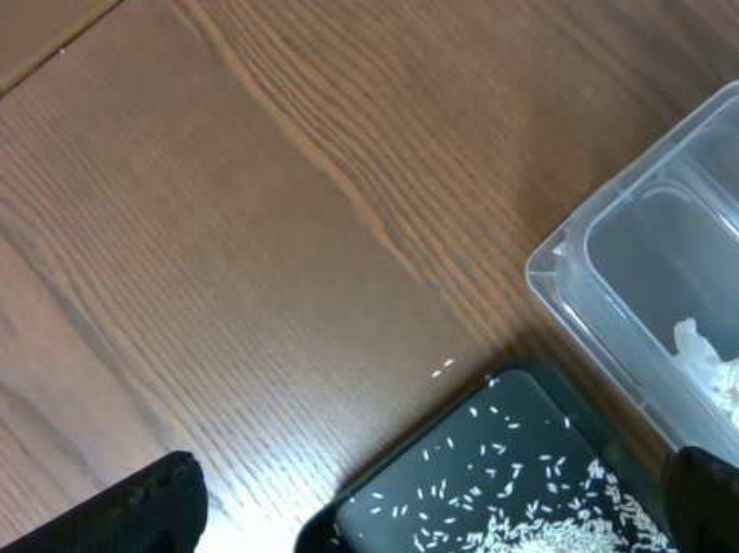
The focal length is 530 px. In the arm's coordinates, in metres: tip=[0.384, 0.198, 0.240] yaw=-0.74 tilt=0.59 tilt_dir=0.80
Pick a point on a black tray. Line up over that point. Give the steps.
Black tray: pixel (532, 417)
Spot straight below the gripper: (419, 392)
Gap right in the image ≈ 0.072 m
Gap up in the image ≈ -0.015 m
Image right, in the arm's axes = (cos(yaw), sin(yaw)) = (cos(-0.74), sin(-0.74)) = (0.738, -0.674)
Image up, in the arm's axes = (-sin(yaw), cos(yaw)) = (0.674, 0.738)
Move = gap right · image right + gap up · image up = 0.072 · (0.738, -0.674) + (-0.015) · (0.674, 0.738) = (0.043, -0.060) m
New position = tip + move = (0.384, 0.198) + (0.043, -0.060) = (0.427, 0.138) m
Distance to move = √(0.043² + (-0.060)²) = 0.074 m
Lined up before the move (within 0.02 m)? 0.074 ≥ 0.02, so no
